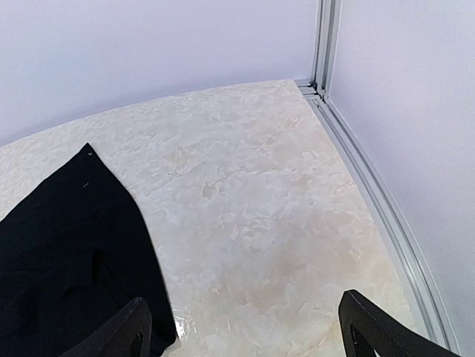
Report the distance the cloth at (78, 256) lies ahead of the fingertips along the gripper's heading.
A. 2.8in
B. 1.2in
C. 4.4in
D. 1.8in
C. 4.4in
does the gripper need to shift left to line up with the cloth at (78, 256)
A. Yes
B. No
A. Yes
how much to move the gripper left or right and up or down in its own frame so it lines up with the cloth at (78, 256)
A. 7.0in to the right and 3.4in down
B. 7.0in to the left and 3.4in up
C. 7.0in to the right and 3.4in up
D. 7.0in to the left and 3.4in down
D. 7.0in to the left and 3.4in down
